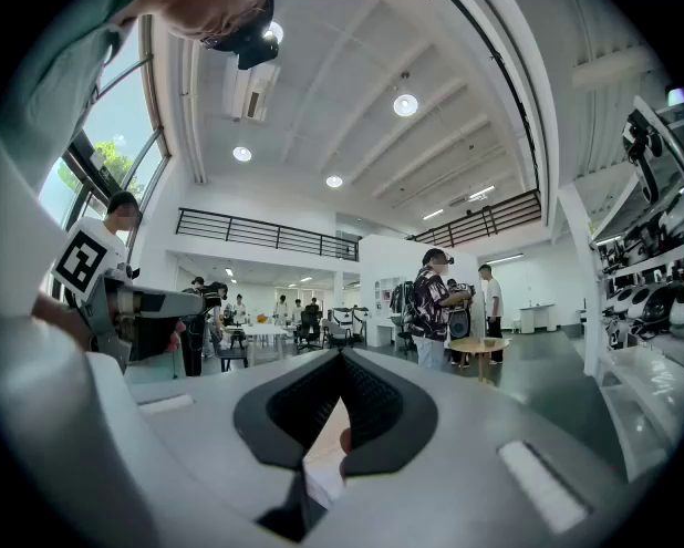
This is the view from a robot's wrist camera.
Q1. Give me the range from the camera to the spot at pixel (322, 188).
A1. 612.6 centimeters

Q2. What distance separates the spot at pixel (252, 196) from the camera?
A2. 488.4 centimeters

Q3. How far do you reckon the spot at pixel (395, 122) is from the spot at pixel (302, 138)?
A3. 289.9 centimeters

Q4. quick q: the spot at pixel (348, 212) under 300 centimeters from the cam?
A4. no

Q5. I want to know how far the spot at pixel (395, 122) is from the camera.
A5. 375.2 centimeters

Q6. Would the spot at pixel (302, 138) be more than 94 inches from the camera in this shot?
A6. yes

